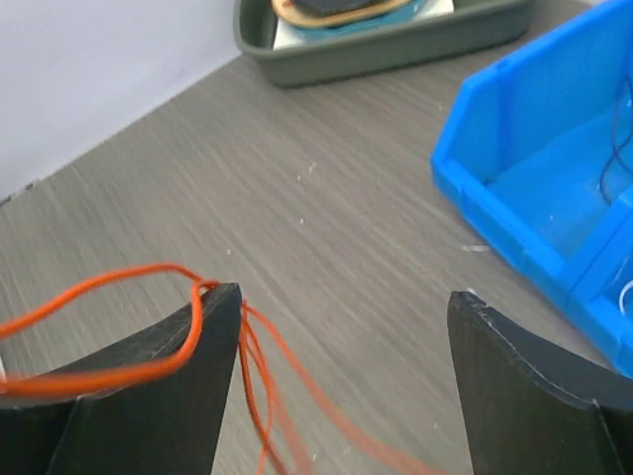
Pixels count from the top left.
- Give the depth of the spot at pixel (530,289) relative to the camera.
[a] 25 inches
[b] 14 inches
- b
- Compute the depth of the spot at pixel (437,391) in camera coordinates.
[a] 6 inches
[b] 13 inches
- b
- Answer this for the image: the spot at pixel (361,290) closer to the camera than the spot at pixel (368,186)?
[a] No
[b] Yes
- b
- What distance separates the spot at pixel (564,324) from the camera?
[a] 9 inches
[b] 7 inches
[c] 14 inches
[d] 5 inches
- c
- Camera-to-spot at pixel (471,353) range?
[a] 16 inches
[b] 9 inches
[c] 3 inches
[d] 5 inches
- d
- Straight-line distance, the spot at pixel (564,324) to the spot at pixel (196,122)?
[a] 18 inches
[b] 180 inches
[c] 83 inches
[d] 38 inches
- a
